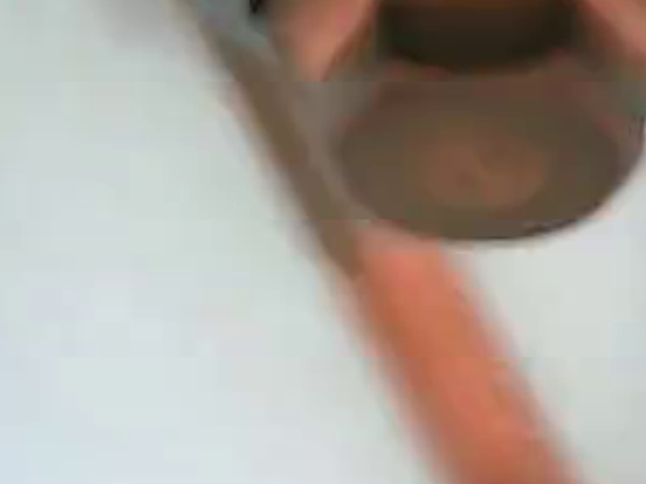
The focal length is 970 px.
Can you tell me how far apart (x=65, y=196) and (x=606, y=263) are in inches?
4.17

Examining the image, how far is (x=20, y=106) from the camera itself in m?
0.17

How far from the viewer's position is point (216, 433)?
19.8 centimetres

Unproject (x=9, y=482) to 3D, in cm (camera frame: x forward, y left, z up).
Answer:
(19.4, 6.5, -5.0)

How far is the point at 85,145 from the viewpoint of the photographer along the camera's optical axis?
17.6 cm

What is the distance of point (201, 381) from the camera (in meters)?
0.19

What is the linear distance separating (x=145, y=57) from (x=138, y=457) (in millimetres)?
82

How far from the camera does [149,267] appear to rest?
185 millimetres

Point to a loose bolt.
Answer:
(470, 420)

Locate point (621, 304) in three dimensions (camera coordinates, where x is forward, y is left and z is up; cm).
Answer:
(20.1, -5.9, -1.3)

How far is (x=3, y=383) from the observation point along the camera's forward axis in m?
0.19

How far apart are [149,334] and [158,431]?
22 mm

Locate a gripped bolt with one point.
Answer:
[485, 95]

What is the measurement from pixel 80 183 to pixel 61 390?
0.04 metres

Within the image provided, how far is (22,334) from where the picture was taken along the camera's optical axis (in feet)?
0.61

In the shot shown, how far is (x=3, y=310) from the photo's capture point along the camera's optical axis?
0.18m
